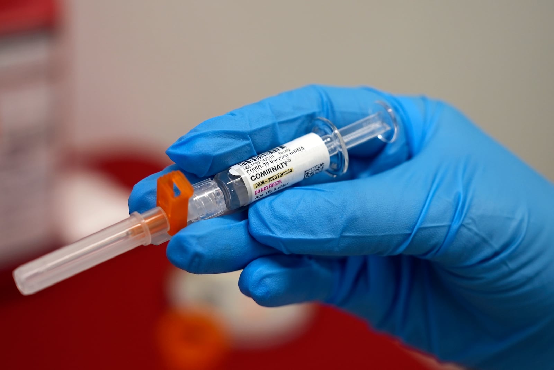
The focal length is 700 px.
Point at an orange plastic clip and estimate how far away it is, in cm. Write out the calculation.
Location: (174, 200)
Opposite edges: (172, 171), (177, 231)
Size in pixels = √((177 - 172)² + (231 - 171)²) = 60 px
Real size ≈ 1.8 cm
Distance = focal length × real size / size in pixels = 700 × 1.8 / 60 = 21.0 cm
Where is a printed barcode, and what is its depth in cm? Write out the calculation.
Location: (262, 155)
Opposite edges: (239, 165), (285, 146)
Size in pixels = √((285 - 239)² + (165 - 146)²) = 50 px
Real size ≈ 1.6 cm
Distance = focal length × real size / size in pixels = 700 × 1.6 / 50 = 22.4 cm
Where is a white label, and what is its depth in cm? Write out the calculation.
Location: (283, 165)
Opposite edges: (244, 182), (326, 148)
Size in pixels = √((326 - 244)² + (182 - 148)²) = 89 px
Real size ≈ 2.8 cm
Distance = focal length × real size / size in pixels = 700 × 2.8 / 89 = 22.0 cm
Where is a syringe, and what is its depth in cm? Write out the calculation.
Location: (213, 196)
Opposite edges: (16, 282), (395, 118)
Size in pixels = √((395 - 16)² + (282 - 118)²) = 413 px
Real size ≈ 12.9 cm
Distance = focal length × real size / size in pixels = 700 × 12.9 / 413 = 21.9 cm
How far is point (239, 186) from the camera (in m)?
0.219
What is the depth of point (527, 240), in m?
0.245
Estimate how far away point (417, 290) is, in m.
0.275
